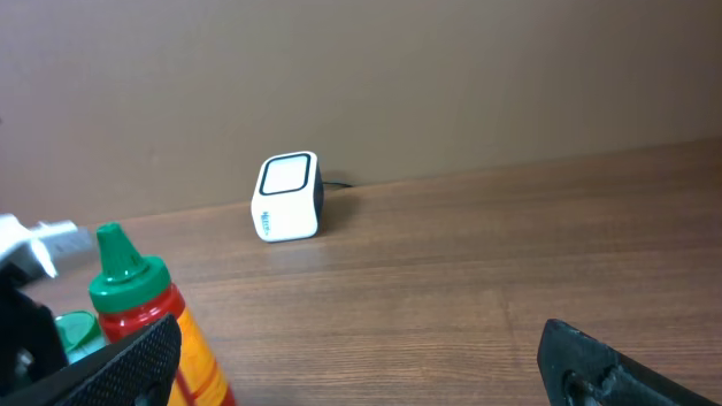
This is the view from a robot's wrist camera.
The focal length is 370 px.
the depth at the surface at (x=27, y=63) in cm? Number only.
60
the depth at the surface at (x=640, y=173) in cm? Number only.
49
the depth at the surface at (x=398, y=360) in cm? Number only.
31
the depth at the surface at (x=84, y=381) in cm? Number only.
6
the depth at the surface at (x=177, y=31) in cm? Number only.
55
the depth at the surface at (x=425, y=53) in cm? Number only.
53
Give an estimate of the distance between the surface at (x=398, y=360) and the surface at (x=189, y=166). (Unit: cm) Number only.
52
